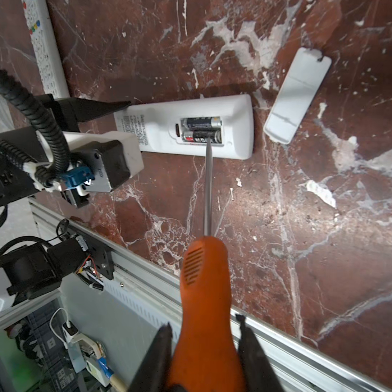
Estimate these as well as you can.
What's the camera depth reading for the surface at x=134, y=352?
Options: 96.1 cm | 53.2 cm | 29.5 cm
53.2 cm
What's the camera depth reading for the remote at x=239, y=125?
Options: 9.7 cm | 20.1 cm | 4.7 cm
20.1 cm
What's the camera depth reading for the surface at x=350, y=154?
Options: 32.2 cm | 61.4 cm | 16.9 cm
16.9 cm
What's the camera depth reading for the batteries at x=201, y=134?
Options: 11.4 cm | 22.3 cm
22.3 cm
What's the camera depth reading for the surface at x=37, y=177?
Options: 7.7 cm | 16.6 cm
16.6 cm
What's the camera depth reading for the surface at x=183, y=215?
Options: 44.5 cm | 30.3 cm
30.3 cm
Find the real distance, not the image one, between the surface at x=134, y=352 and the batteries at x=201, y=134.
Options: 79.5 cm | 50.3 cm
50.3 cm
